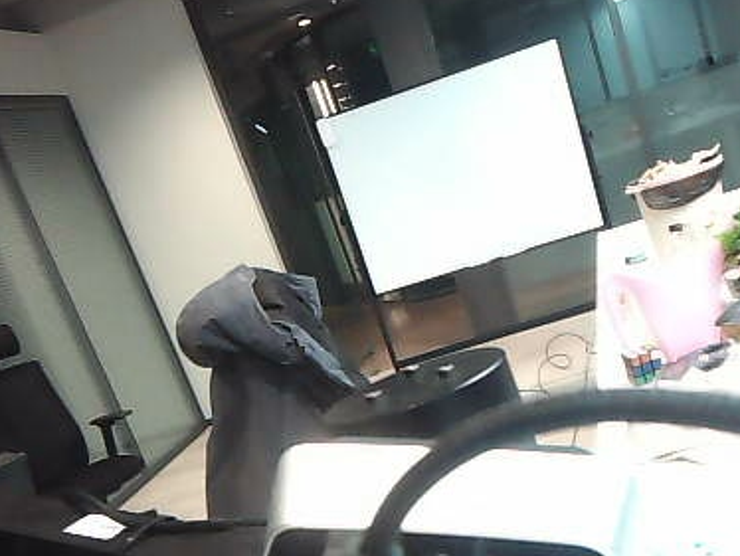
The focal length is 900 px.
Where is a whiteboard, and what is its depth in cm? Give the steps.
Position in the image: (460, 171)
Endpoints: (348, 209), (577, 132)
Size in pixels = √((577 − 348)² + (209 − 132)²) = 242 px
Physical size ≈ 117.3 cm
Depth = focal length × physical size / size in pixels = 900 × 117.3 / 242 = 436.2 cm
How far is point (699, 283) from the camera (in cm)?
159.4
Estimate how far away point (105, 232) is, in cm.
565.8
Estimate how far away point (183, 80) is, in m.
5.432
